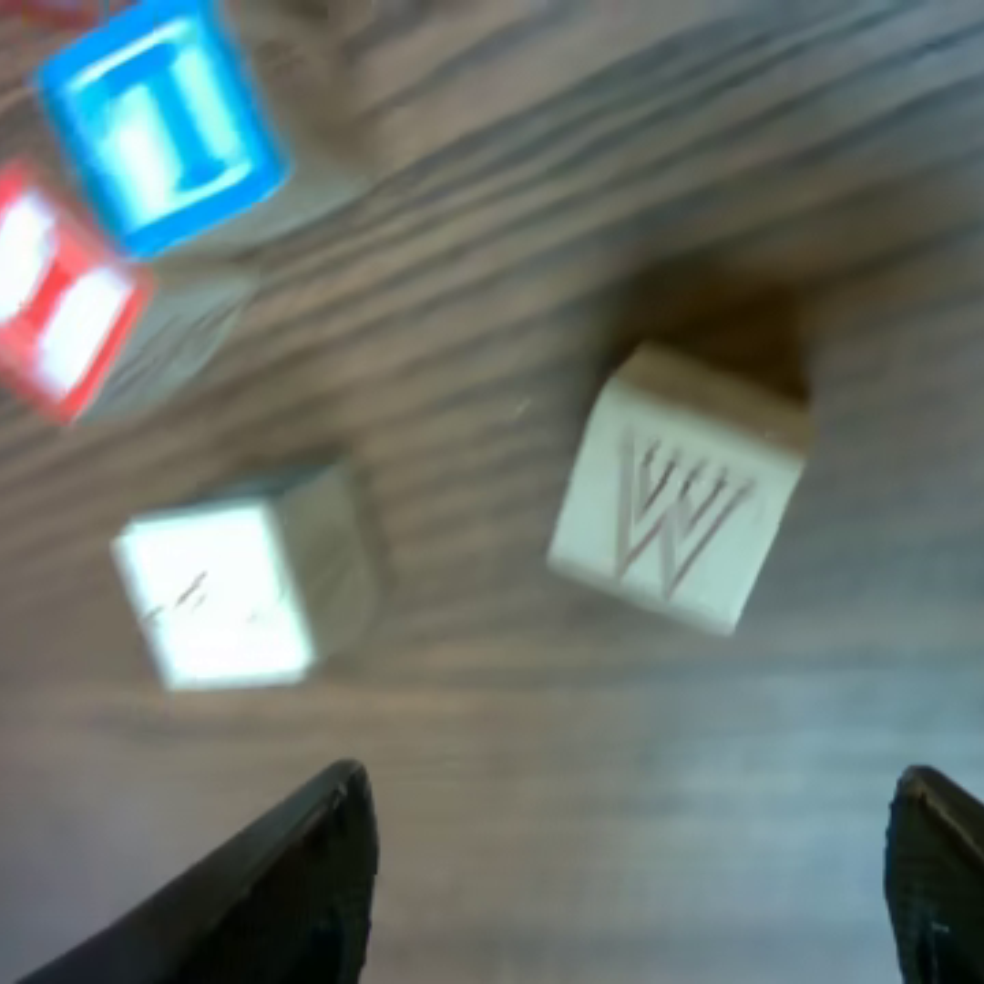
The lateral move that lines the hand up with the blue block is 6.8 cm left.
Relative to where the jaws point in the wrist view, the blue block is 7.1 cm up.
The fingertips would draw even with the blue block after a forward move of 6.3 cm.
